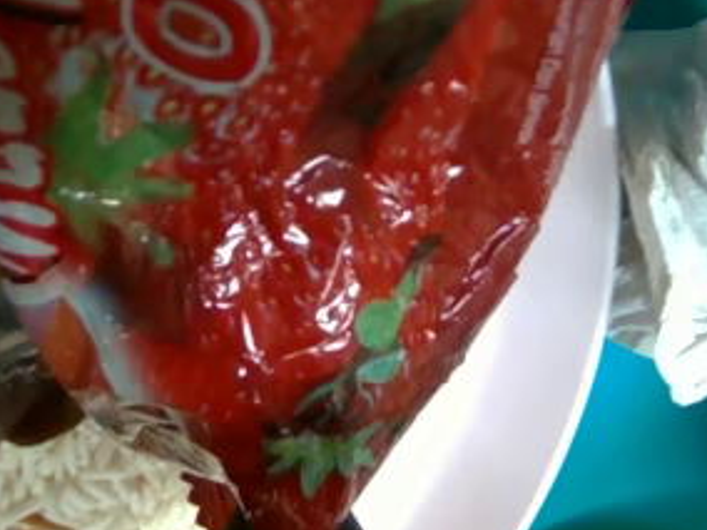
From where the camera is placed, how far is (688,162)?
94 mm

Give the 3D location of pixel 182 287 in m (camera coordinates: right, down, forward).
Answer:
(-0.014, 0.002, 0.064)

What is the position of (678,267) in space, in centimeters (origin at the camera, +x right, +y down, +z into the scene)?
(3.8, 0.0, 9.9)

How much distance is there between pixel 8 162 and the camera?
6.0 centimetres

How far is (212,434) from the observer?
0.071 meters

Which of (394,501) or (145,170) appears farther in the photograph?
(394,501)

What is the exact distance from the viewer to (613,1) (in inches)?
2.71

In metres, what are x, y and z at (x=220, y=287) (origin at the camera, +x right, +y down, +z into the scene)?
(-0.011, 0.002, 0.064)

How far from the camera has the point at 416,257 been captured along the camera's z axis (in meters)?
0.069

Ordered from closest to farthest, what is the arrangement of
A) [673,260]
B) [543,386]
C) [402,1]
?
[402,1] → [673,260] → [543,386]

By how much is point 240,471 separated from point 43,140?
34 mm

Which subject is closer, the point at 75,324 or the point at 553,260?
the point at 75,324

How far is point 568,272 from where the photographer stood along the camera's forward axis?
114mm

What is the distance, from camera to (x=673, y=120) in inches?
3.77

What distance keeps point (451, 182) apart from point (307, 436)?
0.026 m

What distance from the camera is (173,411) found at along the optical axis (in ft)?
0.229

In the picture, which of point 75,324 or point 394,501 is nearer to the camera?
point 75,324

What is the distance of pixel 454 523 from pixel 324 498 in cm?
6.5

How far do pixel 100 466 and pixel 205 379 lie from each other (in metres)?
0.049

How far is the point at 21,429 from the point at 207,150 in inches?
2.17

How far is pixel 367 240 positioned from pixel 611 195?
0.050m

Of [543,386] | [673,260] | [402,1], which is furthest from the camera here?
[543,386]

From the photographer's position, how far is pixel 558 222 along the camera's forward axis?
0.112m
